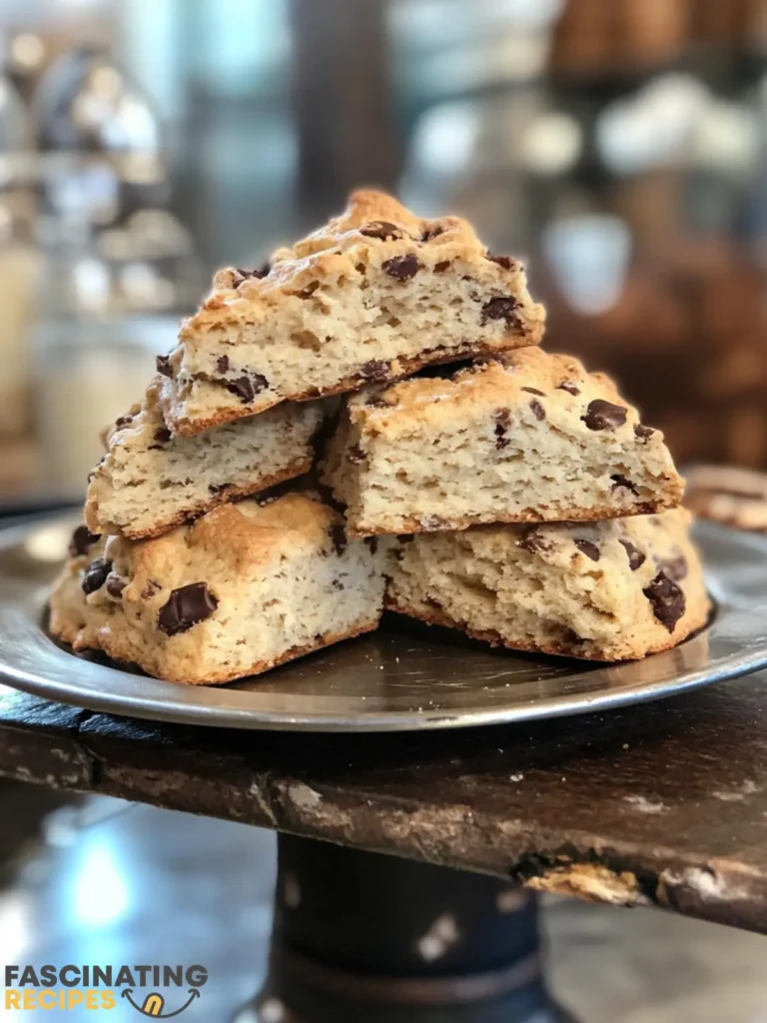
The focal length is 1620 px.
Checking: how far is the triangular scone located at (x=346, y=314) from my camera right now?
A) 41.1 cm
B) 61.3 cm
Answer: A
